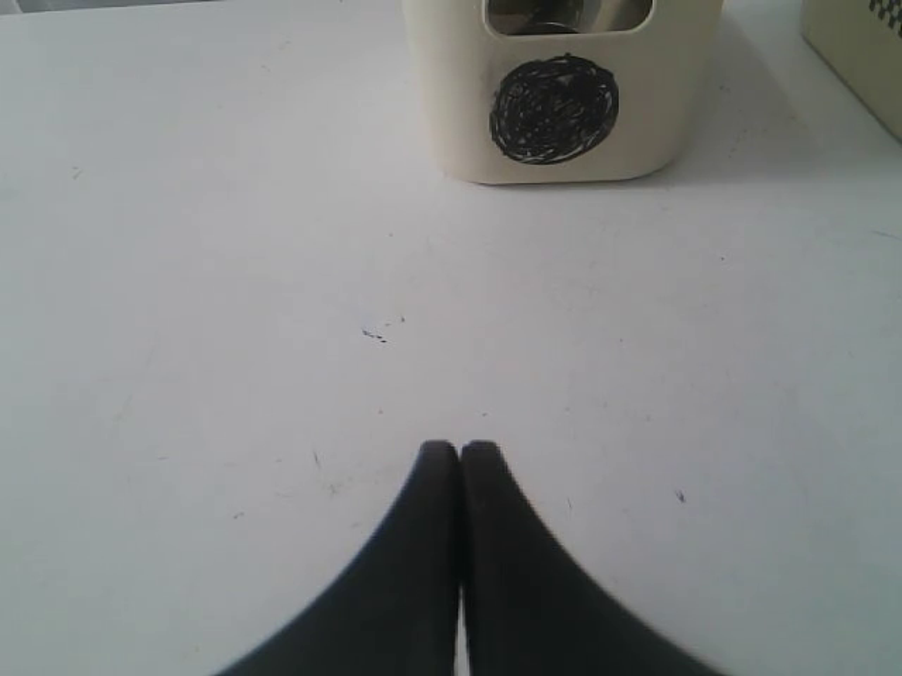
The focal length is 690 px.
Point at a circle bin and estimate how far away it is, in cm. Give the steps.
Location: (589, 104)
Edge pixels: (422, 91), (696, 91)
Size in the image = 696 - 422 = 274 px
Real size ~ 14.2 cm
Distance from the camera = focal length * real size / size in the image = 690 * 14.2 / 274 = 35.8 cm
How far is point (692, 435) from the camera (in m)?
0.27
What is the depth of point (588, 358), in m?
0.30
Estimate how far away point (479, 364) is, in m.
0.30
